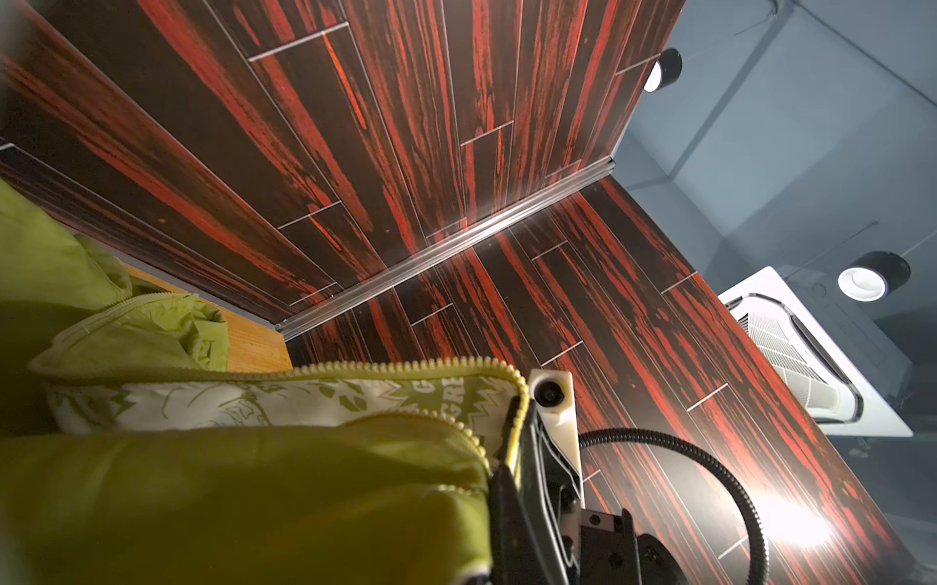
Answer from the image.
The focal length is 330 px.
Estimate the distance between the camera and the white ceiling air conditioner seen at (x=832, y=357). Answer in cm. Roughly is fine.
The camera depth at the white ceiling air conditioner seen at (x=832, y=357) is 177 centimetres.
